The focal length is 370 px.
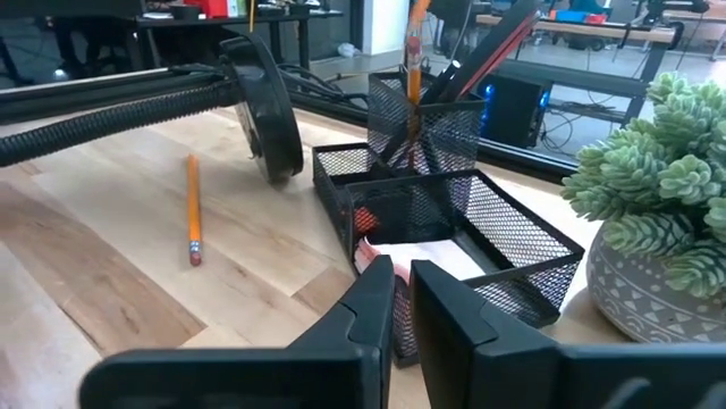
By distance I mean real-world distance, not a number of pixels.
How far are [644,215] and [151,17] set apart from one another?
2.44 meters

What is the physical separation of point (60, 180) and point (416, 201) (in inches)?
12.76

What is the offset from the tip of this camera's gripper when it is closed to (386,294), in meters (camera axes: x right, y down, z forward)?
(-0.007, 0.001, -0.031)

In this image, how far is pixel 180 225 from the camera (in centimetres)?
28.2

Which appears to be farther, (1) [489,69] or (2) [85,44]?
(2) [85,44]

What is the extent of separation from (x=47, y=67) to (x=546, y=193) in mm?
3961

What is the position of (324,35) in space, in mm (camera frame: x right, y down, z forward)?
(-575, -2180, 4735)

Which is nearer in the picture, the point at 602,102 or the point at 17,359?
the point at 17,359

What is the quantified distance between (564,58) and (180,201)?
3.39 m

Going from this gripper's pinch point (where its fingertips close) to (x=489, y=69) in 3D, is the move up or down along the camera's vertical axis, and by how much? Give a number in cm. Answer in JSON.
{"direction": "up", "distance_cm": 10.2}

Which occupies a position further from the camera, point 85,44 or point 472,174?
point 85,44

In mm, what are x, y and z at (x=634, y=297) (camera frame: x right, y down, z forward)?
(133, 46, 183)

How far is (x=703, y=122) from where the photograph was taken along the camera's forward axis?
0.530 ft

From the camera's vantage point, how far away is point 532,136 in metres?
2.76

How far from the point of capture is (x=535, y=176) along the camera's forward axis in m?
0.38

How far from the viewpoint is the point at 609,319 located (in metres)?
0.20

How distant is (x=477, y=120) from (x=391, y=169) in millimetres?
79

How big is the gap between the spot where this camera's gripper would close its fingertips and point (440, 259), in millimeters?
133

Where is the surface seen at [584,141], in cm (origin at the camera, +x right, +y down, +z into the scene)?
(162.0, -47.6, 275.0)

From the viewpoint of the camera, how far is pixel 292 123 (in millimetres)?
280

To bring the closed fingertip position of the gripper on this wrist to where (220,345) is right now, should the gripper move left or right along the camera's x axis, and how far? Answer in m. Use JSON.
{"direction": "left", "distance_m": 0.089}

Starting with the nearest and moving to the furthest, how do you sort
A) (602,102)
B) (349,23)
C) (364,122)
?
(364,122), (602,102), (349,23)

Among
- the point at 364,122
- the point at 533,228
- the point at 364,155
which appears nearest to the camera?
the point at 533,228

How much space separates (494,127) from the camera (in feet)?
9.49

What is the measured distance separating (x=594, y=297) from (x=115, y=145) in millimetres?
468

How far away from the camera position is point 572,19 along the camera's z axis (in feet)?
9.12

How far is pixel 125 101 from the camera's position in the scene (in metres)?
0.54
